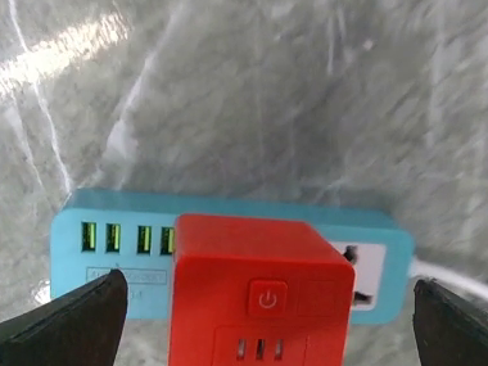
Q1. Where along the depth axis is the red cube socket seen at (x=262, y=289), counting from the camera?
A1. 15.8cm

Q2. Going 3cm along the direction the fingers point: short of the teal power strip seen at (x=105, y=229) still?
A2. yep

Q3. To get my fingers lined up with the red cube socket seen at (x=262, y=289), which way and how far do I move sideways?
A3. left: 0.2cm

Q4. What left-right shift would put the TCP in line with the teal power strip seen at (x=105, y=229)?
A4. left: 6.9cm

